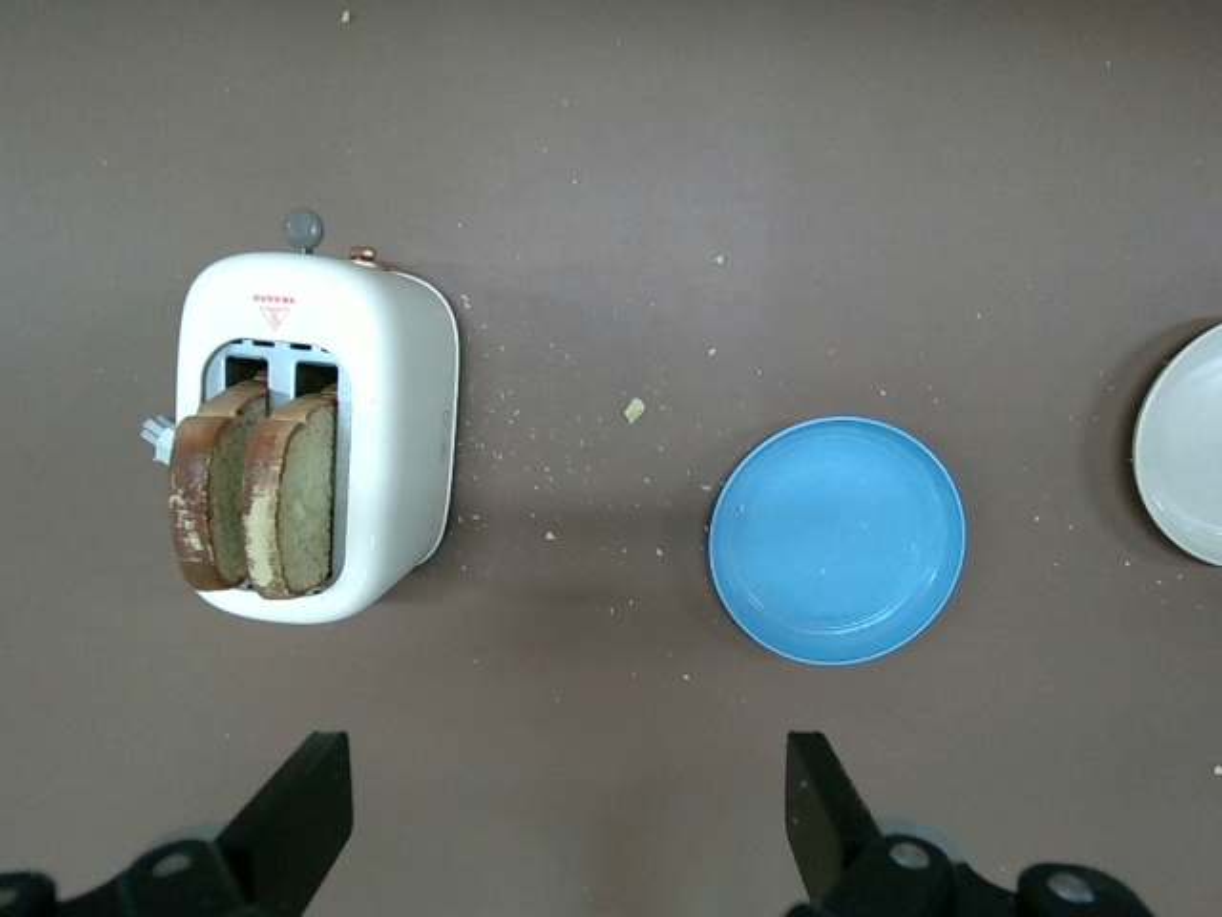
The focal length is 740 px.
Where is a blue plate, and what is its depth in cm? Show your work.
Pixel: (837, 533)
Endpoints: (711, 540), (965, 540)
Span in pixels = 965 - 711 = 254 px
True span ≈ 19.7 cm
Distance from the camera = focal length · true span / span in pixels = 740 · 19.7 / 254 = 57.4 cm
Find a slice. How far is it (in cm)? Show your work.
Pixel: (210, 438)
Endpoints: (198, 589), (224, 392)
Span in pixels = √((224 - 198)² + (589 - 392)²) = 199 px
True span ≈ 10.7 cm
Distance from the camera = focal length · true span / span in pixels = 740 · 10.7 / 199 = 39.8 cm
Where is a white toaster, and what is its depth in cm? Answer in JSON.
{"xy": [308, 319], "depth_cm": 41.7}
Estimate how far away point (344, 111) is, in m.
0.553
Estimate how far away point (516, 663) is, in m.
0.617
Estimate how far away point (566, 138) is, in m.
0.552
